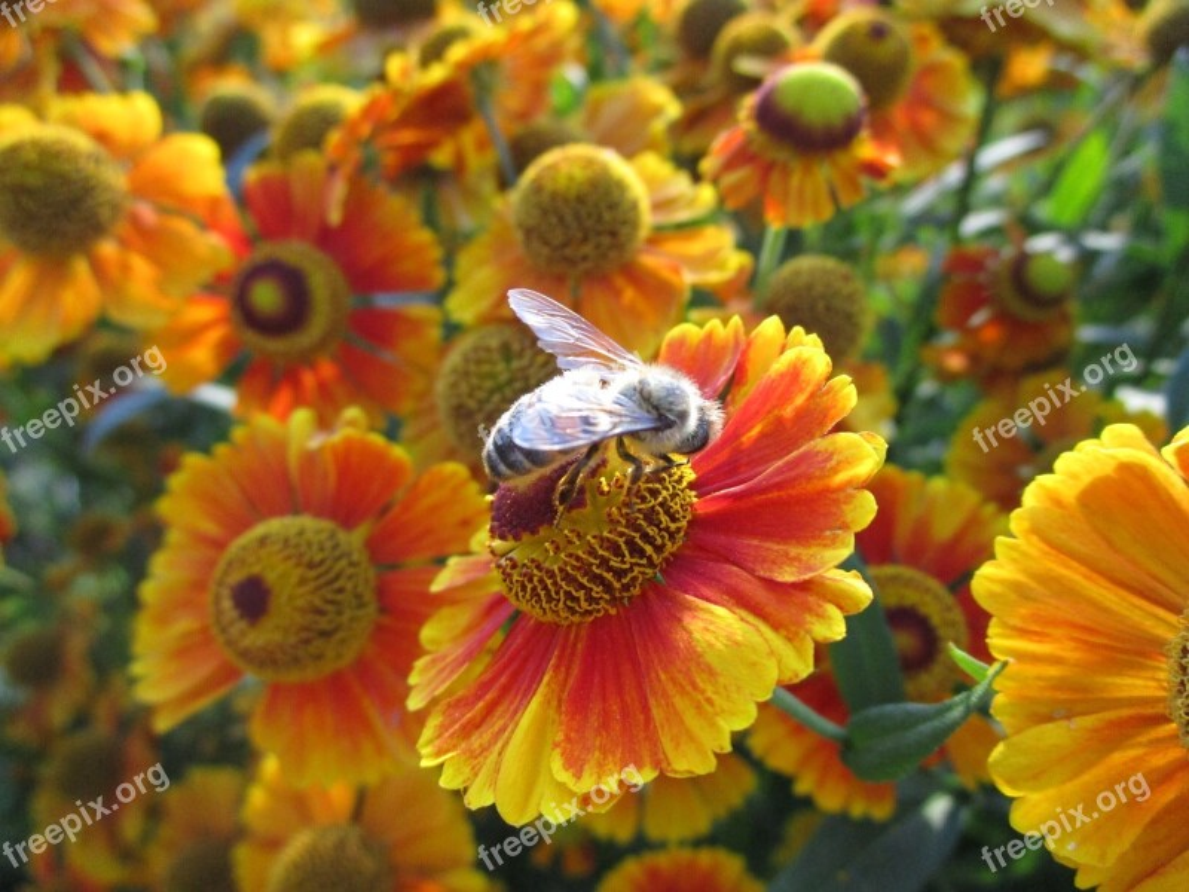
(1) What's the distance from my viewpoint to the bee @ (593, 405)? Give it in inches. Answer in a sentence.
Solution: I'd say 4 in.
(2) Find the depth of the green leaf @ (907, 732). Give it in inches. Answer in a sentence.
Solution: That's 5 in.
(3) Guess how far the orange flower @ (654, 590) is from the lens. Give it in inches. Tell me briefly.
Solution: 5 in.
